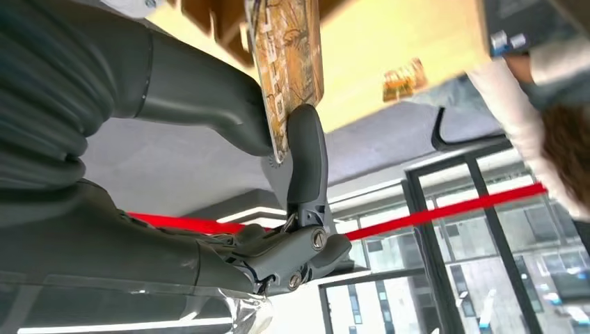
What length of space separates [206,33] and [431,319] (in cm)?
373.0

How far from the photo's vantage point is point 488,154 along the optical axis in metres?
3.231

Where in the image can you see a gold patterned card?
[287,62]

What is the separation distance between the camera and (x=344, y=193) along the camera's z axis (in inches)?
148.64

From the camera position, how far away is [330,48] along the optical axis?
0.409 metres

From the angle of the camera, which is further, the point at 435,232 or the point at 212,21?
the point at 435,232

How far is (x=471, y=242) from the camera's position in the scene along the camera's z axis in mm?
3137

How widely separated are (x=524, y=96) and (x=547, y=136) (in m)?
0.099

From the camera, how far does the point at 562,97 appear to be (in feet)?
2.116

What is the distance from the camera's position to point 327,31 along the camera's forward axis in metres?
0.382

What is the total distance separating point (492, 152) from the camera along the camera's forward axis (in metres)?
3.217

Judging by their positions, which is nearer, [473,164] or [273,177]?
[273,177]

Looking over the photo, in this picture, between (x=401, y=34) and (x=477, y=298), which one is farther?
(x=477, y=298)

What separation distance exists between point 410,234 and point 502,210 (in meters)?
0.982

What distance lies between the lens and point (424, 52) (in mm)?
441

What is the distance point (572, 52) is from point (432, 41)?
379mm

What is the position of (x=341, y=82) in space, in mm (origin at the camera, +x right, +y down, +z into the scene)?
(75, -142, 482)

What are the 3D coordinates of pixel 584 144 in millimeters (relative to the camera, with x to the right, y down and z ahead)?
(573, -52, 586)
